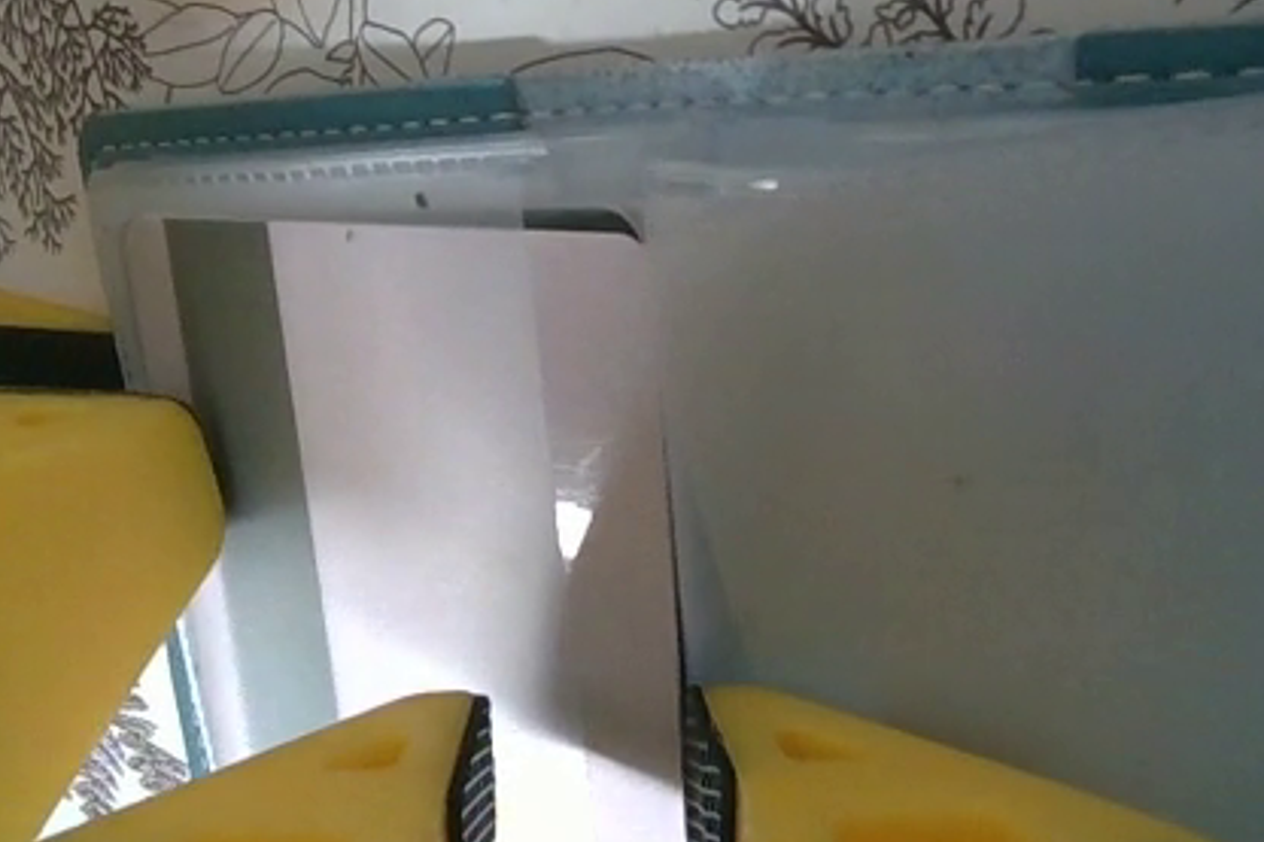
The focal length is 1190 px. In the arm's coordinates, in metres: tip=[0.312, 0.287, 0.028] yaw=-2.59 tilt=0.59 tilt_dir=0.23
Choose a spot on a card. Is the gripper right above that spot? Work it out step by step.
Card: pixel (399, 475)
Where the gripper would land: (607, 724)
Gap right in the picture: about -0.020 m
Gap up in the picture: about 0.018 m
Picture right, in the arm's axes = (cos(yaw), sin(yaw)) = (cos(-2.59), sin(-2.59)) = (-0.852, -0.524)
Picture up, in the arm's axes = (-sin(yaw), cos(yaw)) = (0.524, -0.852)
Move = gap right * picture right + gap up * picture up = -0.020 * (-0.852, -0.524) + 0.018 * (0.524, -0.852) = (0.026, -0.005) m
New position = tip + move = (0.312, 0.287) + (0.026, -0.005) = (0.338, 0.282) m
Length of the move = sqrt(0.026^2 + (-0.005)^2) = 0.026 m
Lined up (within 0.02 m)? 0.026 >= 0.02, so no
